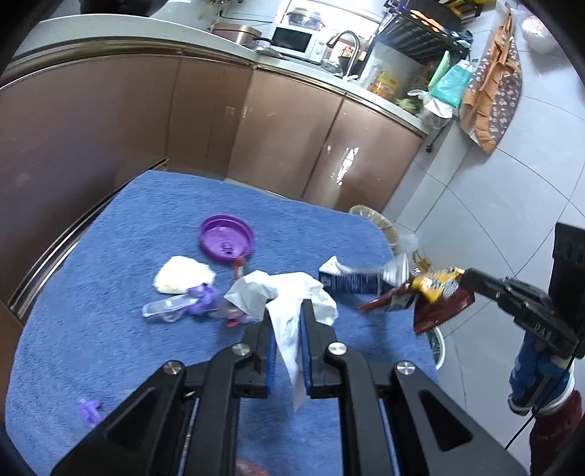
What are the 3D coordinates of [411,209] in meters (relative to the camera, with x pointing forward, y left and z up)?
(0.975, -0.595, 0.185)

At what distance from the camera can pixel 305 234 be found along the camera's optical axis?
16.35 inches

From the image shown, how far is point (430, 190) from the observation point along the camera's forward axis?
89.2cm

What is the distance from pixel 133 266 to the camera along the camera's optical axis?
246 mm

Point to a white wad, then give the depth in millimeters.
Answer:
(183, 275), 256 millimeters

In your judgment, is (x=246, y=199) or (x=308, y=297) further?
(x=246, y=199)

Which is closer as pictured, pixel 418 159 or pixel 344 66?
pixel 418 159

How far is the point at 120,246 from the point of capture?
0.851 feet

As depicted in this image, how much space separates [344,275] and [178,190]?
0.338 meters

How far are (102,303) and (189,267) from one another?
5.05 inches

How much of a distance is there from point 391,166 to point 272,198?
86.6 cm

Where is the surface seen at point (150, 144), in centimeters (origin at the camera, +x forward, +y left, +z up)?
(44.5, 35.4, 25.9)

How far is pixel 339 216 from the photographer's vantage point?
503 mm

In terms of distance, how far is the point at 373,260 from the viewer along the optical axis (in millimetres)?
427

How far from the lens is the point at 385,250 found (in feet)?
1.538

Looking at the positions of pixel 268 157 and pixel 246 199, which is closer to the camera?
pixel 246 199

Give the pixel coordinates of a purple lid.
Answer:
(227, 238)

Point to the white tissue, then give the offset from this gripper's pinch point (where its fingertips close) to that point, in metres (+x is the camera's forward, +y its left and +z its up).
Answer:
(282,293), offset (-0.012, 0.004, 0.010)

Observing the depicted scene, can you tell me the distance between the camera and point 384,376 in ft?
0.215

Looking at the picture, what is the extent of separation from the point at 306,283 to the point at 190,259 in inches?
8.02
